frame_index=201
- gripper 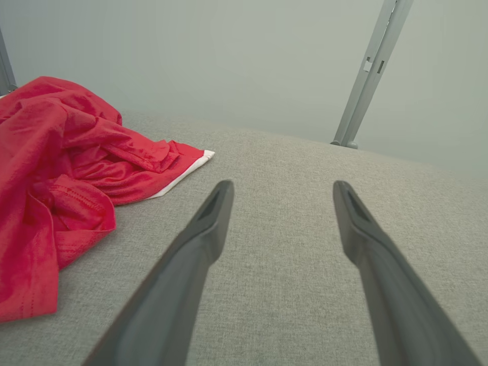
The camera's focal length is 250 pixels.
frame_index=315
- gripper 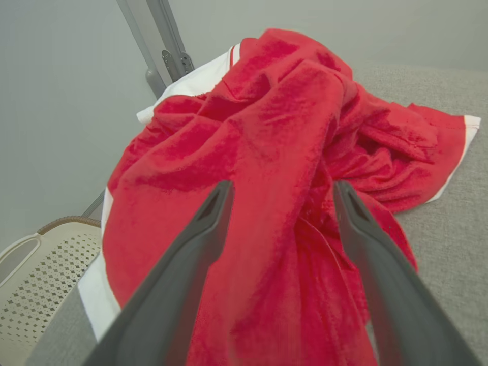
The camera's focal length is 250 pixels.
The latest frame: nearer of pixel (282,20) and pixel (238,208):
Pixel (238,208)
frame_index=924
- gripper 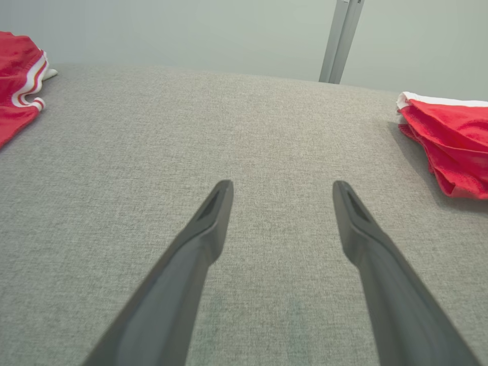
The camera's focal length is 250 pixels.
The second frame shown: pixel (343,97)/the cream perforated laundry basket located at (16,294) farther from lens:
The cream perforated laundry basket located at (16,294)
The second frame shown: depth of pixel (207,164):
15 cm
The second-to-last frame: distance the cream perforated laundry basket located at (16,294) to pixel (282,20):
80 cm
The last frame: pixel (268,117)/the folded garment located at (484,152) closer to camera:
The folded garment located at (484,152)
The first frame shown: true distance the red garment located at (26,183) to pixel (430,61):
87 cm
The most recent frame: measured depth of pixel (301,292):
15 cm
